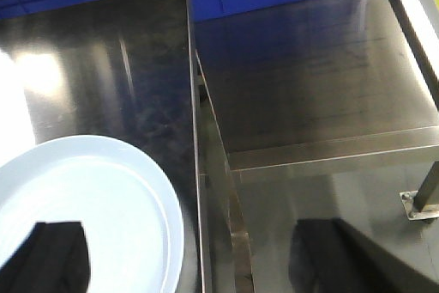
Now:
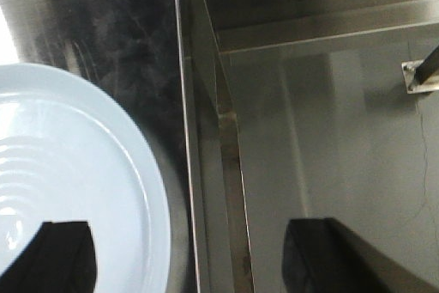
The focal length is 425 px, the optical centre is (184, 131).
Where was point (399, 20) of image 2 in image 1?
[383, 146]
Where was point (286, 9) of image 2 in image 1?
[287, 136]
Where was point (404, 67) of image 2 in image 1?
[402, 196]
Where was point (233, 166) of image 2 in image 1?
[246, 283]
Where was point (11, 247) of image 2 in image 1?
hidden
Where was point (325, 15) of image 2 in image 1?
[320, 141]
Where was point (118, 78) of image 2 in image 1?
[151, 149]
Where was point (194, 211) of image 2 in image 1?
[201, 238]
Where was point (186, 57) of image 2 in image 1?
[198, 136]
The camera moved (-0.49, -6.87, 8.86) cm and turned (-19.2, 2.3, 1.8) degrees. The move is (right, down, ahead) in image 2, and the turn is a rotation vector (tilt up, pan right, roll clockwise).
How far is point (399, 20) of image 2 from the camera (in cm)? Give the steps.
Match in image 1: (383, 146)
Lens distortion: small
Without the rotation = (383, 146) rotated by (19.2, -2.3, -1.8) degrees = (369, -6)
Disparity in x = 369 - 399 = -30 px
Pixels from centre = 369 - 184 = 185 px
Depth = (focal length * move right - pixels from centre * move ahead) / disparity = (425 * (-0.49) - 185 * 8.86) / (-30) = (-208.25 - 1639.1) / (-30) = -1847.35 / (-30) = 61.6 cm
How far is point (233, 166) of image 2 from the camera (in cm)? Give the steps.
Match in image 1: (246, 283)
Lens distortion: small
Without the rotation = (246, 283) rotated by (19.2, -2.3, -1.8) degrees = (228, 133)
Disparity in y = 133 - 166 = -33 px
Pixels from centre = 133 - 131 = 2 px
Depth = (focal length * move down - pixels from centre * move ahead) / disparity = (425 * (-6.87) - 2 * 8.86) / (-33) = (-2919.75 - 17.72) / (-33) = -2937.47 / (-33) = 89.0 cm
